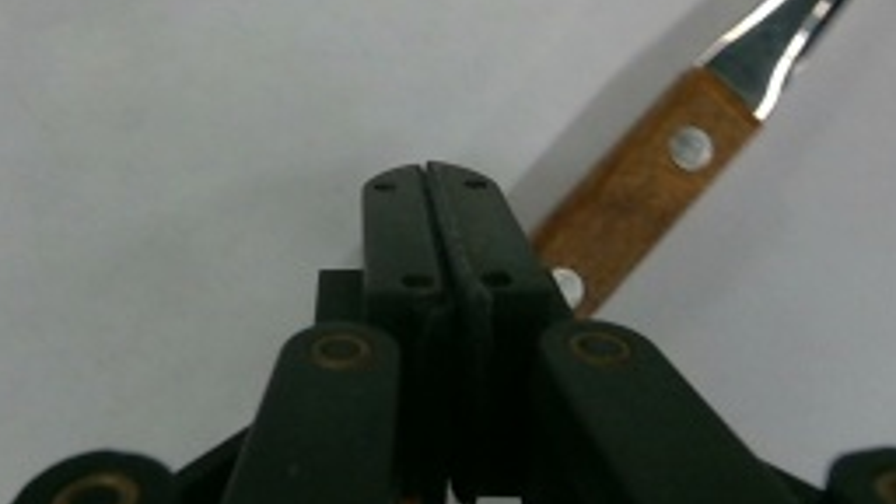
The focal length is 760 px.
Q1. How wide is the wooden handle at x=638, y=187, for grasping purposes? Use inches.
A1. about 0.5 in

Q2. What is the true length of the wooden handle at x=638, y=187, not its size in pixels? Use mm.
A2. about 35 mm

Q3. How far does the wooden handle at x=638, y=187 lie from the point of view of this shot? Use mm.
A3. about 113 mm

